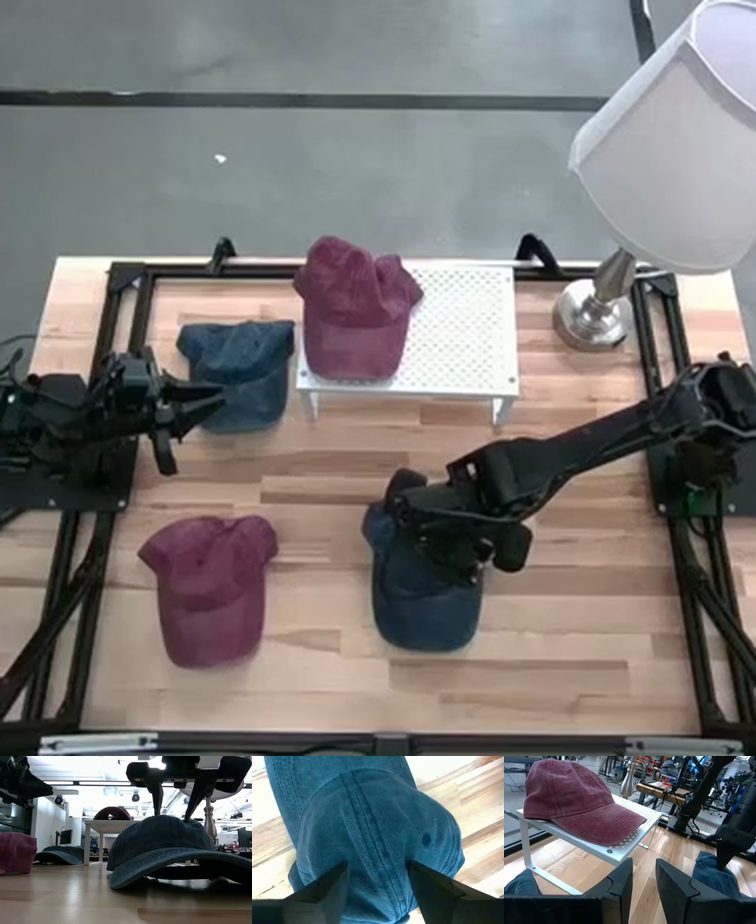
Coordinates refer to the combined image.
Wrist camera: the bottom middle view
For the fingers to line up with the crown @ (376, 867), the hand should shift 4 mm left.
